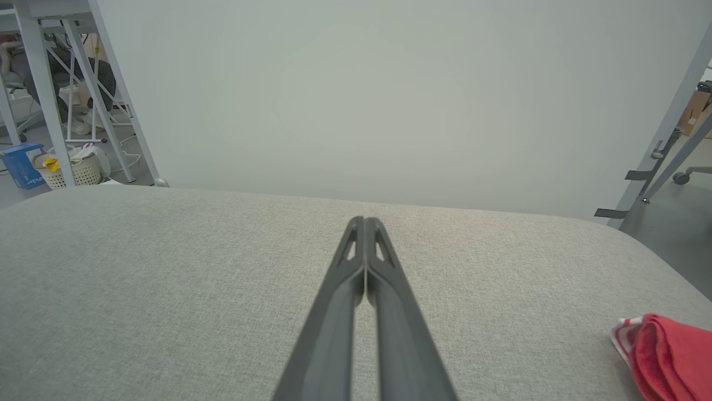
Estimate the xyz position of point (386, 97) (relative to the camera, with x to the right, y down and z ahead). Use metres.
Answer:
(0.058, -0.185, 0.497)

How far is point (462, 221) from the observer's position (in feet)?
1.245

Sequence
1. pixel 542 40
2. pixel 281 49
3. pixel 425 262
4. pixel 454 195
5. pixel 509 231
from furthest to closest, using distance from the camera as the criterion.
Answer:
pixel 454 195, pixel 281 49, pixel 542 40, pixel 509 231, pixel 425 262

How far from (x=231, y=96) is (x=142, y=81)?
21.0 centimetres

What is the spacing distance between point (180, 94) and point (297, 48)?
282 millimetres

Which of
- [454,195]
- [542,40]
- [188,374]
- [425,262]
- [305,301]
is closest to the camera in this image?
[188,374]

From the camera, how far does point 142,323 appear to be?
234 mm

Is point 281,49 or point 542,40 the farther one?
point 281,49

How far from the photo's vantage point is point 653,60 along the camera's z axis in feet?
1.306

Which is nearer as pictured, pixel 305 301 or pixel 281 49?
pixel 305 301

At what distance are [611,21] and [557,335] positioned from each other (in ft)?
1.528

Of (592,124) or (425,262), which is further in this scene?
(592,124)

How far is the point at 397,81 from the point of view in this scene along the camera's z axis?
0.481 meters

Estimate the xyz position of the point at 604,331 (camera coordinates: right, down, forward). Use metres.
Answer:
(0.219, 0.116, 0.229)

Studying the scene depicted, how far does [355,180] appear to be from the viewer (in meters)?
0.591

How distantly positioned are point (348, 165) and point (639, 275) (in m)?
0.468

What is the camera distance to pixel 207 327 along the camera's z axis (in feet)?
0.747

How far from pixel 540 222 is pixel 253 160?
1.828ft

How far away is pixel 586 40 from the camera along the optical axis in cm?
40.4

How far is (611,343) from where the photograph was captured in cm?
22.0

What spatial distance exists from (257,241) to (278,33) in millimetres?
375

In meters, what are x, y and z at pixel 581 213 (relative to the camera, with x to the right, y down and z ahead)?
(0.471, 0.030, 0.556)

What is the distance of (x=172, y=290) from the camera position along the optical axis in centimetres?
26.6
